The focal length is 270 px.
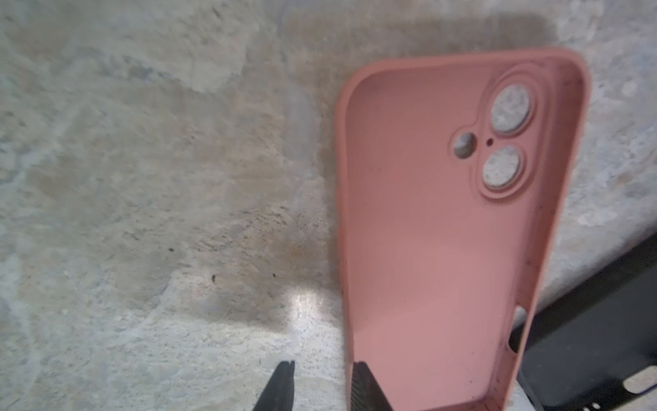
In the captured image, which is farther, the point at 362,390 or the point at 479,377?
the point at 479,377

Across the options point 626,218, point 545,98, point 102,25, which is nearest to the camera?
point 102,25

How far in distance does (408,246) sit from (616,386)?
0.15m

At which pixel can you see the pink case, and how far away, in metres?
(431, 255), 0.102 metres

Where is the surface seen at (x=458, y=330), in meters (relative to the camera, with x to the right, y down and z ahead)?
(0.056, 0.051, 0.116)

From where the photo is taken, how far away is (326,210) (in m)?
0.09

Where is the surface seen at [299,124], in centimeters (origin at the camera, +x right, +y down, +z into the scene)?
(-0.9, -2.3, 8.3)

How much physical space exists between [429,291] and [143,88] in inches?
4.53

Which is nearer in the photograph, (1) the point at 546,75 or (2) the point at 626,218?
(1) the point at 546,75

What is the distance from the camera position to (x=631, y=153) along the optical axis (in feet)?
0.34

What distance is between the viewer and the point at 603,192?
10.7cm

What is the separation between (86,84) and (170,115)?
0.069 ft

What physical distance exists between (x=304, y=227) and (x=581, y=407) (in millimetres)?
177

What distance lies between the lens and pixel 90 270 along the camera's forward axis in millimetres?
86

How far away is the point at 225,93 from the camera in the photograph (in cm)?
7.8

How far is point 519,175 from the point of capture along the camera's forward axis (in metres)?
0.10

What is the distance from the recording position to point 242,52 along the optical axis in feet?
0.25

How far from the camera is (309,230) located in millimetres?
93
